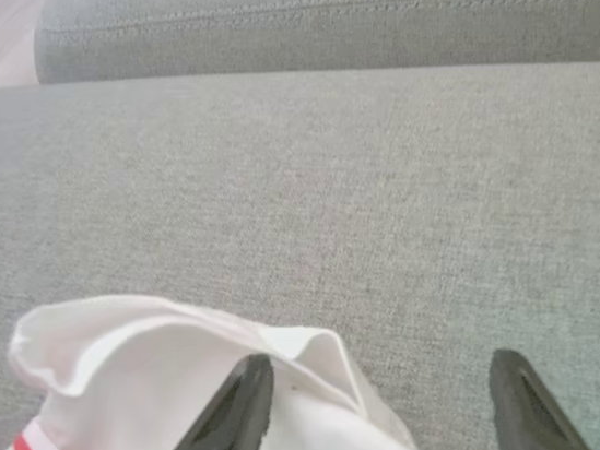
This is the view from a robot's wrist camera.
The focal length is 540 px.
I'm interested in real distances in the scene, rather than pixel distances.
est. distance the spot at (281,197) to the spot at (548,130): 10 cm
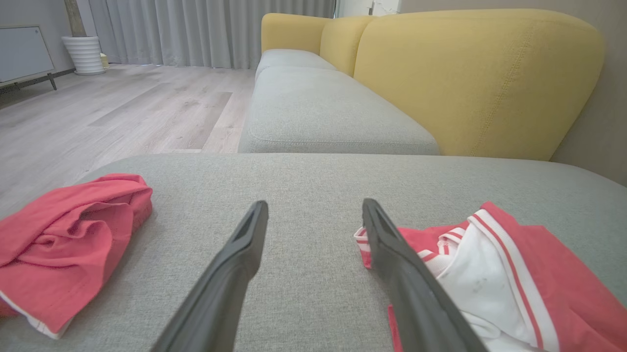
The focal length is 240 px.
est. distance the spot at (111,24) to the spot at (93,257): 421 cm
